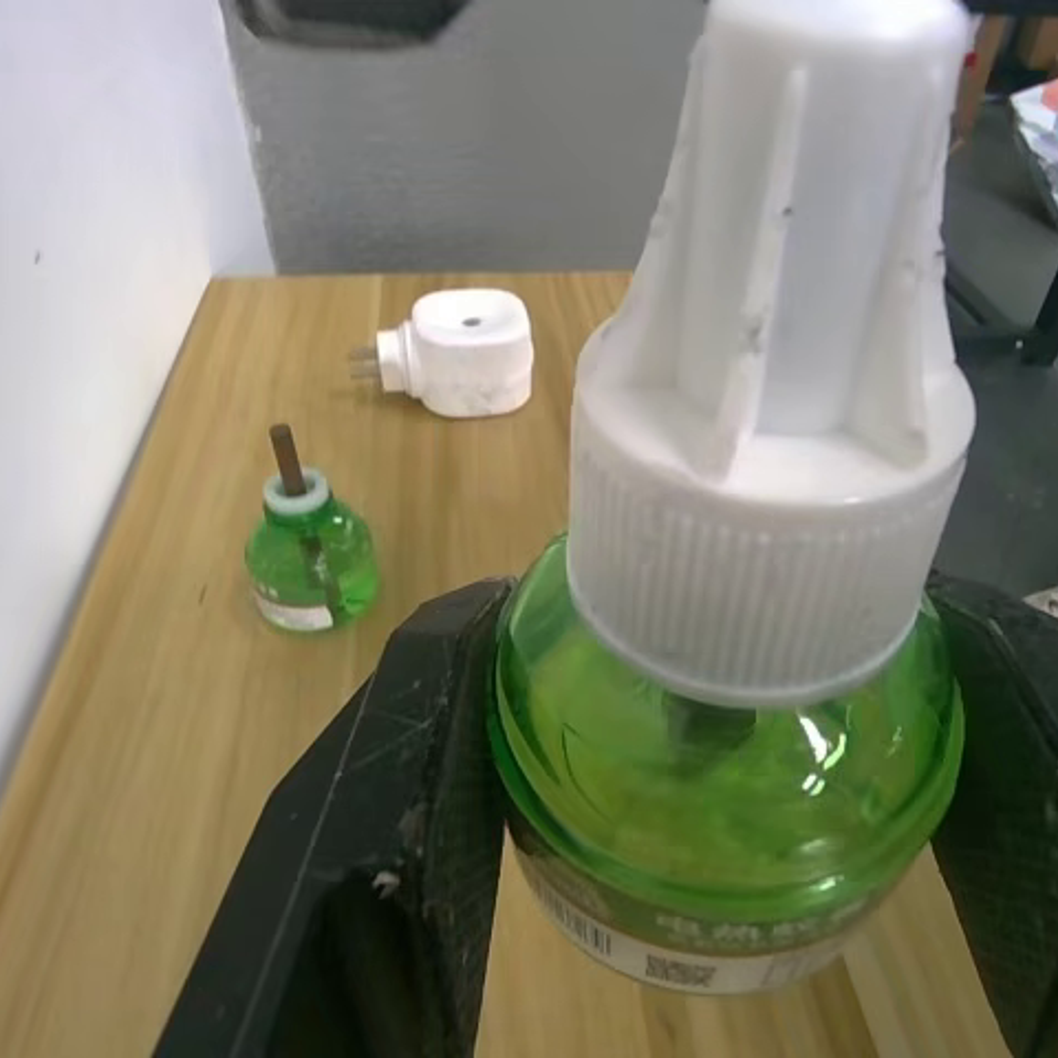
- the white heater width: 6 cm
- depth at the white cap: 6 cm
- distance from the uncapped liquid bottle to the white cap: 25 cm
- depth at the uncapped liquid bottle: 28 cm
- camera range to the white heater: 38 cm
